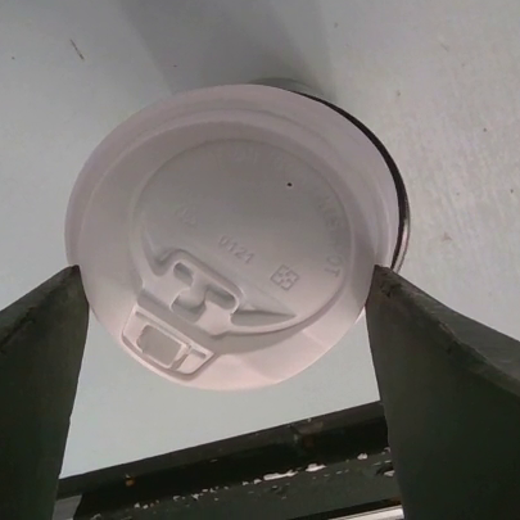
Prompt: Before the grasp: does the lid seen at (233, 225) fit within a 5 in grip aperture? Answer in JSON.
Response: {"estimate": true}

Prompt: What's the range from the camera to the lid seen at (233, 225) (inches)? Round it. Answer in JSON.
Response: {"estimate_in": 6}

